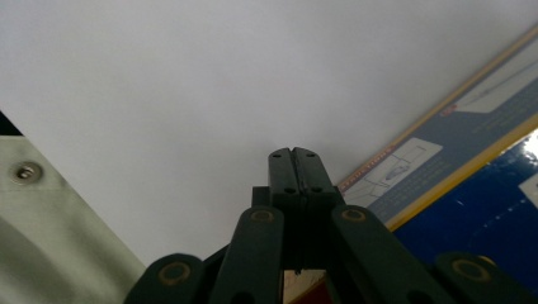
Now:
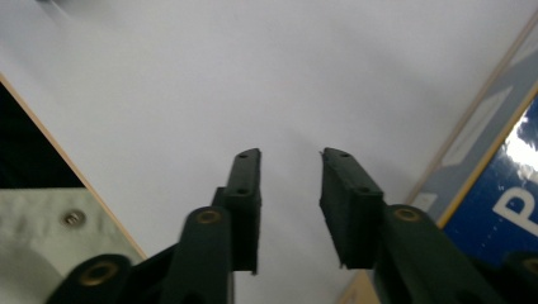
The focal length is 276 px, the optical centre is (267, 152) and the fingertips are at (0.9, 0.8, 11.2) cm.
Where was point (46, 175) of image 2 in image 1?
out of view
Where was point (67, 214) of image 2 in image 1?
[19, 168]
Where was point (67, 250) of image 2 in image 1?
[25, 208]
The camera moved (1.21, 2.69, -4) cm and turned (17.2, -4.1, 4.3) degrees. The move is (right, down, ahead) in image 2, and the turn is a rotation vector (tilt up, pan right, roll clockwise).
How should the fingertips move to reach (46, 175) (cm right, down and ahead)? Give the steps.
In image 1: out of view, so can't triangulate
Depth ≈ 22.3 cm
Right of the camera ≈ -18.1 cm
Down from the camera ≈ 1.9 cm
Offset = (right, down, depth) − fingertips = (-18.1, 1.9, 22.3) − (0.9, 0.8, 11.2) = (-19.0, 1.1, 11.1) cm
Is that point where the fingertips would close? no
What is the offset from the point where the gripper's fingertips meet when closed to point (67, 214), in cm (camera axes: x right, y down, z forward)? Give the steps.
In image 1: (19, 168)
Lens distortion: small
With the camera's turn undone = (19, 168) rotated by (-17.2, 4.1, -4.3) degrees = (41, 270)
Disparity in y = 270 − 214 = 56 px
Pixels from centre = 270 − 152 = 118 px
Depth = (focal length × move down − pixels from centre × move ahead) / disparity = (276 × 2.69 − 118 × (-4)) / 56 = (742.44 − (-472)) / 56 = 1214.44 / 56 = 21.7 cm
Right of the camera ≈ -15.9 cm
Down from the camera ≈ 4.9 cm
Offset = (right, down, depth) − fingertips = (-15.9, 4.9, 21.7) − (0.9, 0.8, 11.2) = (-16.8, 4.1, 10.5) cm
Is that point where the fingertips would close? no
